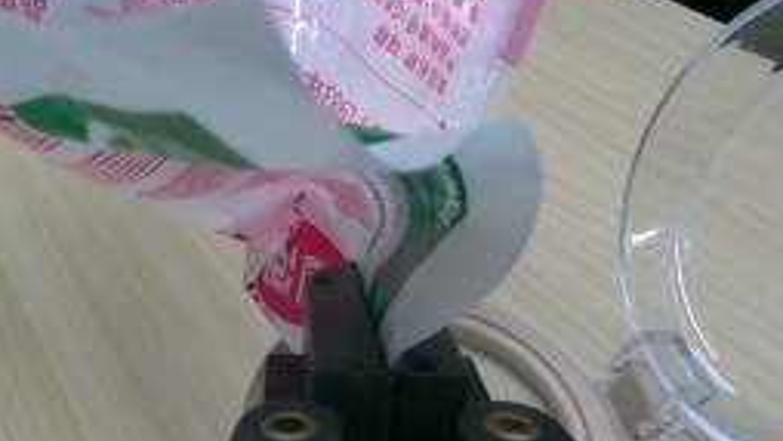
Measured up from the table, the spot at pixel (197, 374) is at 0.0 centimetres.
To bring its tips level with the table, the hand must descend 13.1 centimetres.
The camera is 21.8 centimetres above the table.
